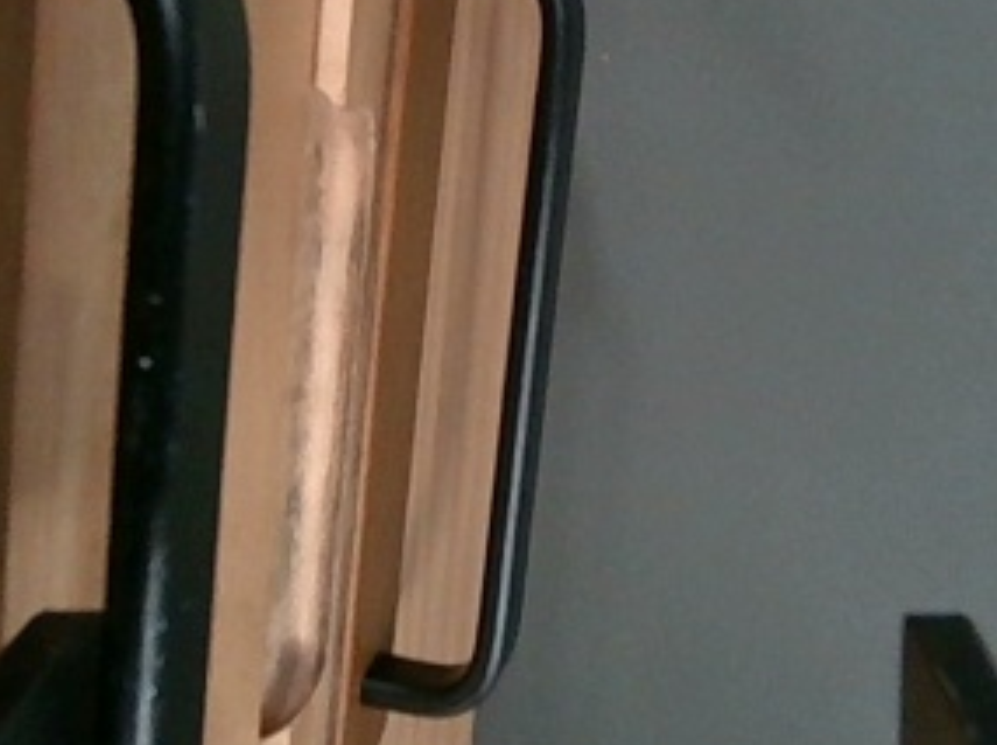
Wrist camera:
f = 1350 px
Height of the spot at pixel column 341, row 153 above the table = 0.168 m
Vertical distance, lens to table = 0.400 m
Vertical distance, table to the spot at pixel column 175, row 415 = 0.285 m
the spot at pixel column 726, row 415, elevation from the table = 0.000 m
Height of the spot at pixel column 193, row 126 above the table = 0.283 m
